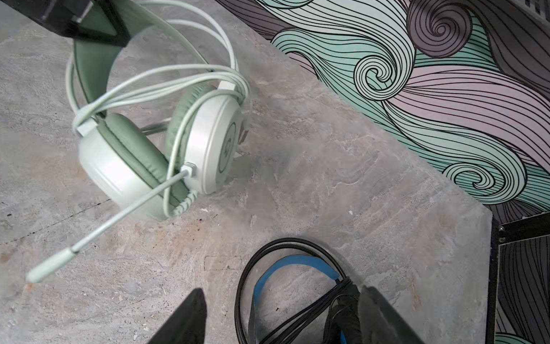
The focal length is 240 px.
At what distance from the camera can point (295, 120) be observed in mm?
539

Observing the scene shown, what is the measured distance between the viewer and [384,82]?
0.556 m

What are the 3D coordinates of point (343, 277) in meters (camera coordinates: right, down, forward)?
(0.105, 0.148, 0.373)

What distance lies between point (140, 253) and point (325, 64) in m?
0.547

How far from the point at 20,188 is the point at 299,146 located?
0.442m

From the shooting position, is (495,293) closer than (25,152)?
No

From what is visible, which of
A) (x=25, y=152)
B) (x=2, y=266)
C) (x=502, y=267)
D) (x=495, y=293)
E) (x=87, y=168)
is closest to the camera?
(x=87, y=168)

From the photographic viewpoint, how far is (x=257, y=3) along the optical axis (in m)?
0.605

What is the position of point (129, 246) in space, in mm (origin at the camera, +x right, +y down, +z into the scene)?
(-204, 98, 356)

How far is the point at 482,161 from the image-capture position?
54.1cm

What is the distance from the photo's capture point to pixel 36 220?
34.1cm

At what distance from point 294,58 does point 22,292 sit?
645 mm

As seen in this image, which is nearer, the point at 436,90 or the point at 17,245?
the point at 17,245

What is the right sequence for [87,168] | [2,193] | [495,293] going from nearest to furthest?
[87,168], [2,193], [495,293]

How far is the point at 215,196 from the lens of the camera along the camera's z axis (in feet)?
1.377

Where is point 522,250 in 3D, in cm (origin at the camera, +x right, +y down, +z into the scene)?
(57.7, 17.0, 55.3)

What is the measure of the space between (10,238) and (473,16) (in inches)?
29.89

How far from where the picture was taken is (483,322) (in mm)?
456

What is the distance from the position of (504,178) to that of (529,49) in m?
0.272

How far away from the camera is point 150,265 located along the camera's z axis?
35.4 cm

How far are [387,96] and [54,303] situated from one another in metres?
0.680

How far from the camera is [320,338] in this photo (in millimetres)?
372

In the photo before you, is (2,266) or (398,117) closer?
(2,266)
